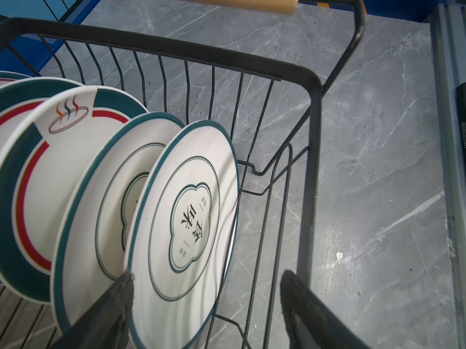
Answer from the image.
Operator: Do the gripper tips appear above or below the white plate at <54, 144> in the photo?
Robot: below
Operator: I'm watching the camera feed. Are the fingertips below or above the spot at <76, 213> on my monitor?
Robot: below
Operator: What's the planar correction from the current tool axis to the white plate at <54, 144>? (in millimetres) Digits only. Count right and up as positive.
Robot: [-112, 39]
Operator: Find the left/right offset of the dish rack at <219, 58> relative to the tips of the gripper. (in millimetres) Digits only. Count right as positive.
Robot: 13
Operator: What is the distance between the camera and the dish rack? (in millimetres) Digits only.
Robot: 169
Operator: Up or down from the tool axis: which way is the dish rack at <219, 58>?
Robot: up
